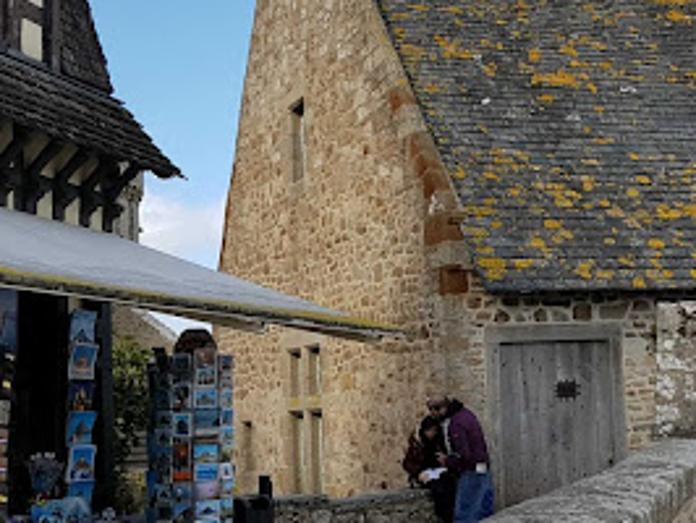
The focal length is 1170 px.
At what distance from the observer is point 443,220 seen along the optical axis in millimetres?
10749

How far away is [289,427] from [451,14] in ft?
18.2

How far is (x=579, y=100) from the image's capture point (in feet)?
40.0

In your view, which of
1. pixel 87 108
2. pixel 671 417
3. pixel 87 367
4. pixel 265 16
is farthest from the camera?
pixel 265 16

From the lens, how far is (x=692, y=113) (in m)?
12.3

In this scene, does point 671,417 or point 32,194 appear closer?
point 671,417

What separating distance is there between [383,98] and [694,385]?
249 inches

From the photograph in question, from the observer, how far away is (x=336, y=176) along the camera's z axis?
44.0ft

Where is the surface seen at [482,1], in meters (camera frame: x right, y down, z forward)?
(1.52, -2.94, 13.19)

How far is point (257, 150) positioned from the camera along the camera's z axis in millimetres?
16101

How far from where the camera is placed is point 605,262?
34.1ft

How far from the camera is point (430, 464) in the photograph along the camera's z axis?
9450 millimetres

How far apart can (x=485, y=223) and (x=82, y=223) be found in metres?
3.41

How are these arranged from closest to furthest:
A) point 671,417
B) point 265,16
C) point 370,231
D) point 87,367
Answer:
point 671,417, point 87,367, point 370,231, point 265,16

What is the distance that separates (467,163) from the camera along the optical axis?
36.4 feet

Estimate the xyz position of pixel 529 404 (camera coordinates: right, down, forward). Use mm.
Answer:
(1638, 1289, 10501)

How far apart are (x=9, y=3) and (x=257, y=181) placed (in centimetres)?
658

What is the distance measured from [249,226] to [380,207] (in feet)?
14.8

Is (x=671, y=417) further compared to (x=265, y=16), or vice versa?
(x=265, y=16)

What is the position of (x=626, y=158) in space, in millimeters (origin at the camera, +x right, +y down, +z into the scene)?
(2808, -1050, 11618)

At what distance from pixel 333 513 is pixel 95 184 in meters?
3.40

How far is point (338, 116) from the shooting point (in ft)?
43.7

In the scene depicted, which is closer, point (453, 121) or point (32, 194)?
point (32, 194)
